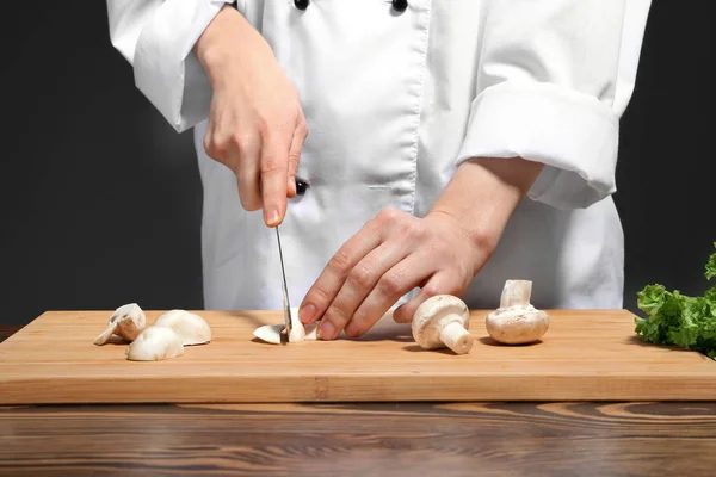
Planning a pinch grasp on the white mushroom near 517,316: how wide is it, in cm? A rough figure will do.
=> ~5 centimeters
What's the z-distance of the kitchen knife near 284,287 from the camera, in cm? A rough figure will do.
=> ~138 centimeters
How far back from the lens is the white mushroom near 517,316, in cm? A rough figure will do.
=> ~132 centimeters
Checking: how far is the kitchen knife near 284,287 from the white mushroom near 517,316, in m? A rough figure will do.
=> ~0.18 meters
